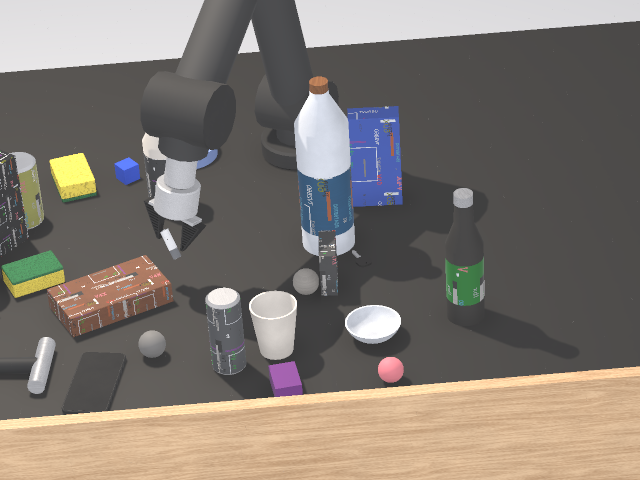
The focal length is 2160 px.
Question: If you measured straight from the bottle at x=464, y=264 to point x=560, y=123 with a ruler, what would you get? (in feet) Just the number.
Answer: 2.1

Question: For this image, is the bottle at x=464, y=264 less than 5 feet away from the camera?
Answer: No.

Question: distance camera the phone at x=94, y=383
(in feet) Just the number.
Answer: 10.9

Question: Report the point-to-point distance between the hammer at x=32, y=365 and the bowl at x=373, y=323. (in feet) Just the number.
Answer: 1.8

Question: Depth estimate for the bowl at x=373, y=323, please. (in feet) Just the number.
Answer: 11.2

Question: What is the distance between the camera and the hammer at x=32, y=365? (in feet) Just the number.
Answer: 11.0

